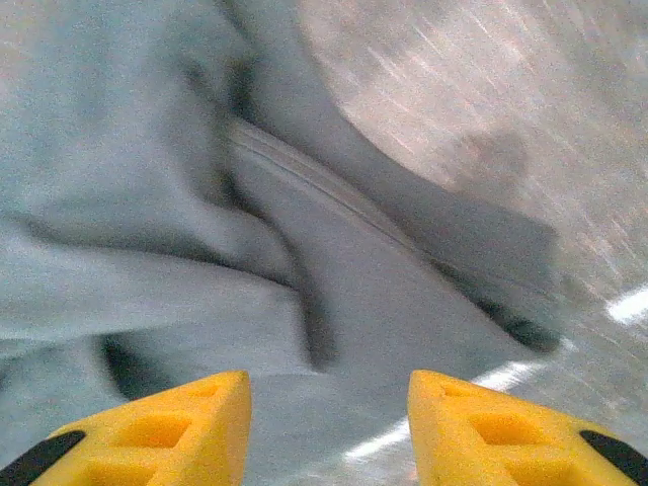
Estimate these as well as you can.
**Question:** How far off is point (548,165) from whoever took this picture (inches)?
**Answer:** 5.3

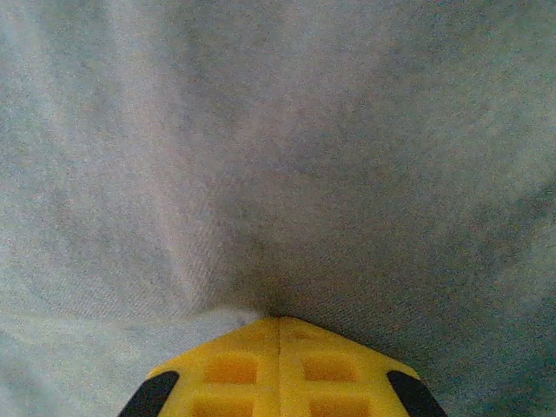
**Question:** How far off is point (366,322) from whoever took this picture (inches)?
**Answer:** 3.2

